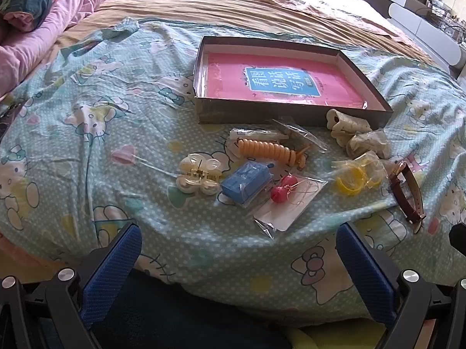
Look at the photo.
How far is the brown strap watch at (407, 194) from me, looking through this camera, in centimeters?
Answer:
Estimated at 24.8 centimeters.
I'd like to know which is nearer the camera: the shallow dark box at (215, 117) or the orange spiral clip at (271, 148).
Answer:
It looks like the orange spiral clip is nearer.
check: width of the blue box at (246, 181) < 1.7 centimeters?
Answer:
no
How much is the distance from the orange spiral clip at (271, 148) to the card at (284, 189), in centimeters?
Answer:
Best guess: 4.8 centimeters.
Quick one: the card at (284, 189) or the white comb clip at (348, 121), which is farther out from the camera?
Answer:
I think the white comb clip.
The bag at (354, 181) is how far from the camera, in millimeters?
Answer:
The camera is 247 millimeters from the bag at (354, 181).
